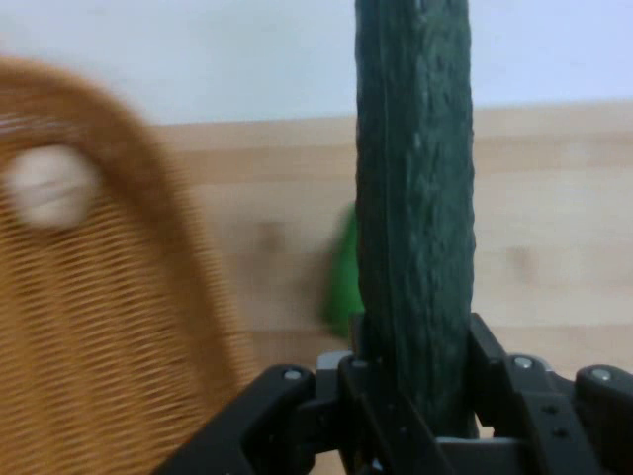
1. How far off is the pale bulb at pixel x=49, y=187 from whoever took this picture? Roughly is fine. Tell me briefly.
Around 0.34 metres.
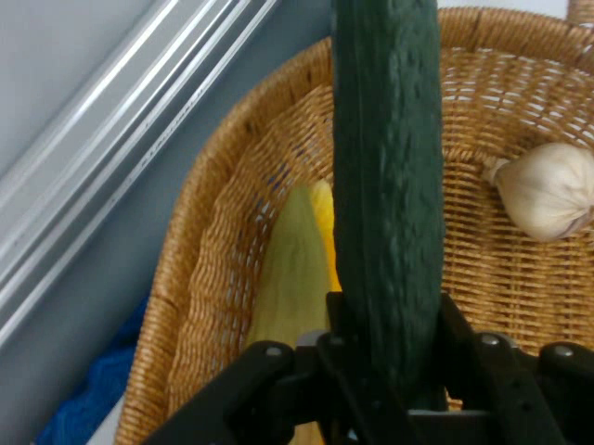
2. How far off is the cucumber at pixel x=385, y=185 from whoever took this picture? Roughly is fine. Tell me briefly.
Around 0.14 metres.
